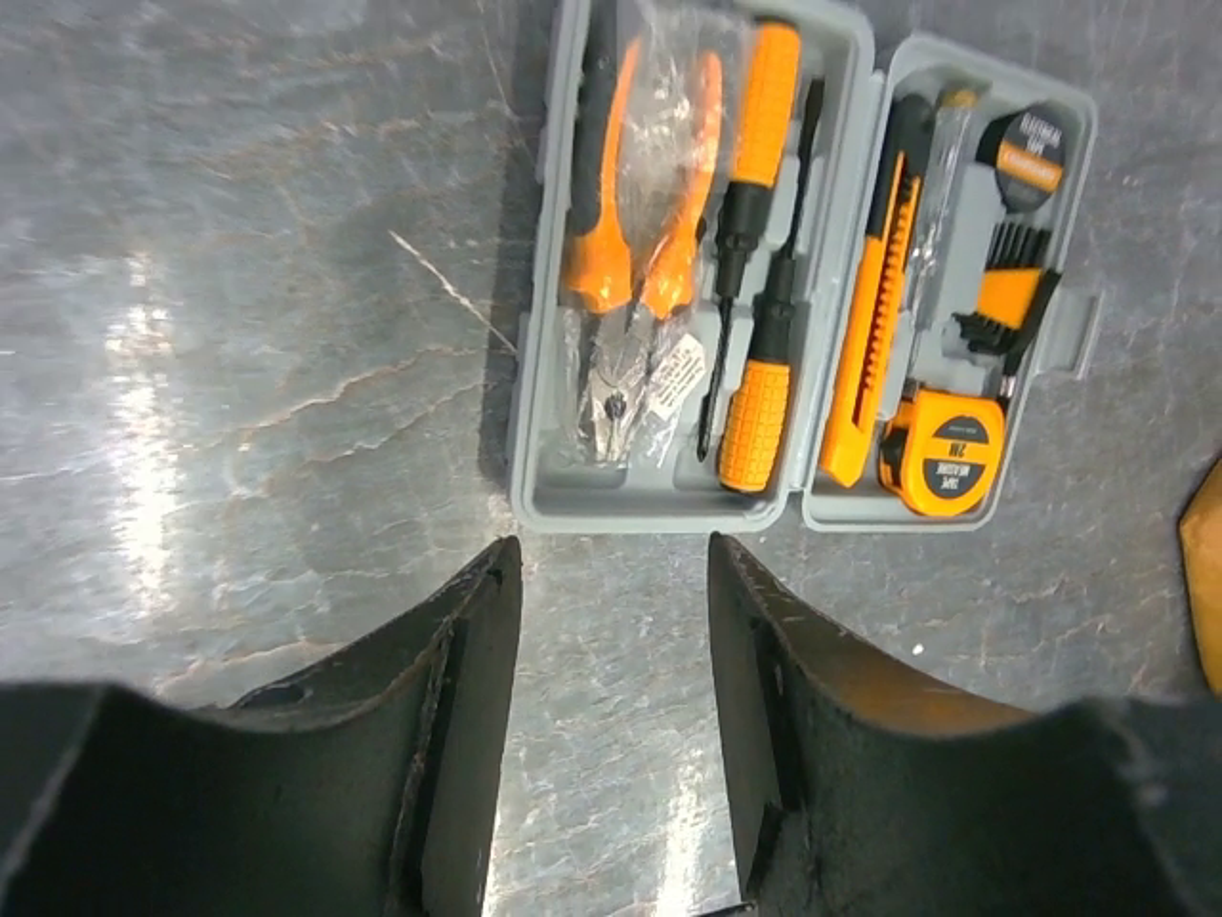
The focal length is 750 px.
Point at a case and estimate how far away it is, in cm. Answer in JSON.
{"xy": [558, 495], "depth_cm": 28.9}
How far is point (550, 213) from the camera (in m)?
0.246
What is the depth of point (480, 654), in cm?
10.3
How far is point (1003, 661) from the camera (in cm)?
44.8
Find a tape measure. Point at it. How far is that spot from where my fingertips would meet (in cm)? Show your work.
Where the fingertips would meet: at (612, 560), depth ≈ 14.9 cm
Tape measure: at (940, 449), depth ≈ 34.0 cm
Forward = object depth - fingertip depth = 34.0 - 14.9 = 19.1 cm
Right of the fingertips ≈ 14.7 cm
Down from the fingertips ≈ -2.5 cm
Total distance = √(forward² + right² + down²) = √(19.1² + 14.7² + (-2.5)²) = 24.2 cm
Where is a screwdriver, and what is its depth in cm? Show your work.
Pixel: (757, 405)
Edge pixels: (742, 489), (822, 85)
Size in the image = √((822 - 742)² + (489 - 85)²) = 412 px
Real size ≈ 15.7 cm
Distance from the camera = focal length × real size / size in the image = 750 × 15.7 / 412 = 28.6 cm
